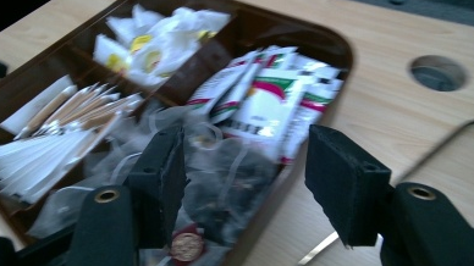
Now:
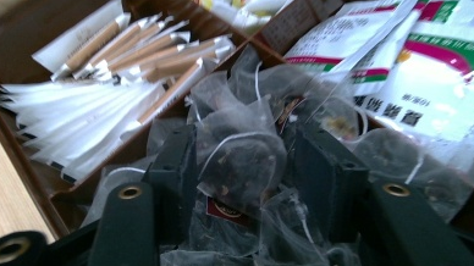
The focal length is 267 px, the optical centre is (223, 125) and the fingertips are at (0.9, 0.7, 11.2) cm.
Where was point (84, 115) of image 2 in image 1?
[38, 158]
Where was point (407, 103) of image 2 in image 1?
[255, 121]
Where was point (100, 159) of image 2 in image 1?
[49, 186]
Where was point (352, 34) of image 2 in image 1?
[223, 81]
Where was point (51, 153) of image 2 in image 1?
[13, 187]
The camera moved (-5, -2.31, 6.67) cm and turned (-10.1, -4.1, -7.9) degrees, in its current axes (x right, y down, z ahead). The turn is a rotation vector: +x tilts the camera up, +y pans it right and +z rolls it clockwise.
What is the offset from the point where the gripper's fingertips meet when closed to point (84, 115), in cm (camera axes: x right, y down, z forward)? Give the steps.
Match in image 1: (38, 158)
Lens distortion: small
Corrected for the turn = (38, 158) rotated by (10.1, 4.1, 7.9) degrees = (65, 87)
Parallax in y = 87 - 115 = -28 px
Pixels from centre = 87 - 125 = -38 px
Depth = (focal length * move down - pixels from centre * move ahead) / parallax = (267 * (-2.31) - (-38) * 6.67) / (-28) = (-616.77 - (-253.46)) / (-28) = -363.31 / (-28) = 13.0 cm
Right of the camera = (x - centre x) * depth / focal length = (84 - 223) * 13.0 / 267 = -6.8 cm
Down from the camera = (y - centre y) * depth / focal length = (115 - 125) * 13.0 / 267 = -0.5 cm
From the fingertips = (right, down, depth) - fingertips = (-6.8, -0.5, 13.0) - (0.9, 0.7, 11.2) = (-7.7, -1.2, 1.8) cm
If I closed now, would that point be between the fingertips? no
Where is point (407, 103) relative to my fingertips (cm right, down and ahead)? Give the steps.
Match in image 1: (255, 121)
Lens distortion: small
Corrected for the turn = (255, 121) rotated by (10.1, 4.1, 7.9) degrees = (279, 79)
Parallax in x = 279 - 407 = -128 px
Pixels from centre = 279 - 223 = 56 px
Depth = (focal length * move right - pixels from centre * move ahead) / parallax = (267 * (-5) - 56 * 6.67) / (-128) = (-1335 - 373.52) / (-128) = -1708.52 / (-128) = 13.3 cm
Right of the camera ~ 9.3 cm
Down from the camera ~ -1.1 cm
From the fingertips = (right, down, depth) - fingertips = (9.3, -1.1, 13.3) - (0.9, 0.7, 11.2) = (8.4, -1.8, 2.1) cm
If I closed now, would that point be between the fingertips? no
